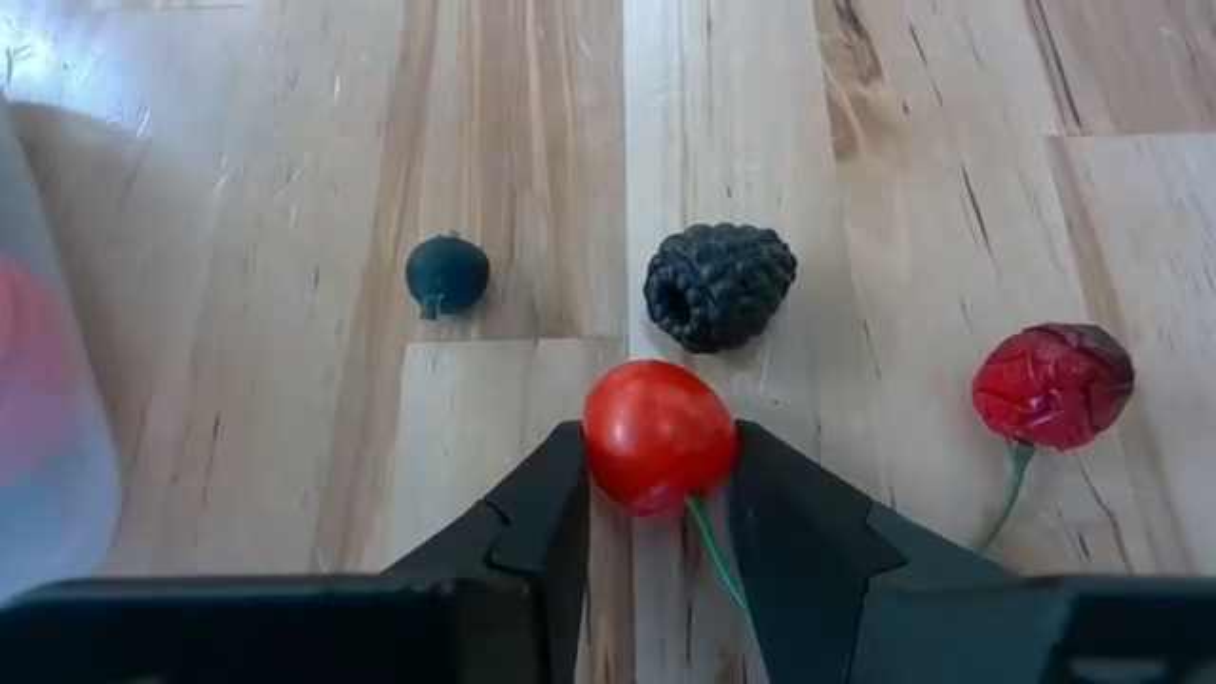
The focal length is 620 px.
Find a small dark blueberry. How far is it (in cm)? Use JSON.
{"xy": [447, 272], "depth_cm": 11.3}
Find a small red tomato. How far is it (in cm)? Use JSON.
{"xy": [658, 436], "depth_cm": 9.7}
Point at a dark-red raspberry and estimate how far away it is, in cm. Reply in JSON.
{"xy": [1051, 382], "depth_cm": 9.6}
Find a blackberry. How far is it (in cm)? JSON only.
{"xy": [722, 285], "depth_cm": 10.0}
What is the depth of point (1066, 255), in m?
0.121
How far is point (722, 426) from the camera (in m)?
0.102
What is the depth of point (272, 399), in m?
0.119
